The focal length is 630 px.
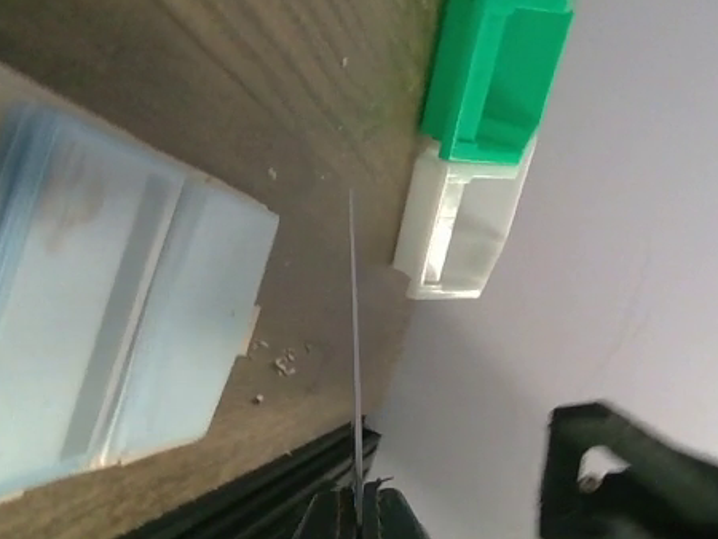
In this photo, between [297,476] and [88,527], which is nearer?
[88,527]

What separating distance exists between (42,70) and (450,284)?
1.401 ft

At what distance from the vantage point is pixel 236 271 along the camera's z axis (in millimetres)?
237

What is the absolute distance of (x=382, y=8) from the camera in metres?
0.340

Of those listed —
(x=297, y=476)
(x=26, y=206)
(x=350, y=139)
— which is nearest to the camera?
(x=26, y=206)

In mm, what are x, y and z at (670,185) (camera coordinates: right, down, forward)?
(366, -98, 736)

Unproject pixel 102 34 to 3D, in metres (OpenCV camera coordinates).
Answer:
(-0.064, -0.058, 0.157)

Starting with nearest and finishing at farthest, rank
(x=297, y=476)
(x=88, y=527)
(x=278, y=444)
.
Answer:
(x=88, y=527)
(x=278, y=444)
(x=297, y=476)

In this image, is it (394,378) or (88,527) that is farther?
(394,378)

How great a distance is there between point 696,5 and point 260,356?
0.720 m

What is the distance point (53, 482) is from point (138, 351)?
0.048m

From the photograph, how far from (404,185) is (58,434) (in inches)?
14.63

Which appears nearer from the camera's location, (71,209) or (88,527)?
(71,209)

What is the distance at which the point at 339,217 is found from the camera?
0.377 m

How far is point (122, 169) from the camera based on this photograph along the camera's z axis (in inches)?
6.37

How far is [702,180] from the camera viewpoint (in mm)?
729

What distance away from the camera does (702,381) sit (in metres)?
0.704

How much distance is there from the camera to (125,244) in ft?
0.564

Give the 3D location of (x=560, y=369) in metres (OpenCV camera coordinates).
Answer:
(0.240, 0.119, 0.740)

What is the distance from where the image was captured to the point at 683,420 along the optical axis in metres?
0.705

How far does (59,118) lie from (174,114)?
59 mm

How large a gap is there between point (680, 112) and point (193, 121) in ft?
2.309

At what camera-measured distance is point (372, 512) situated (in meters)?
0.080
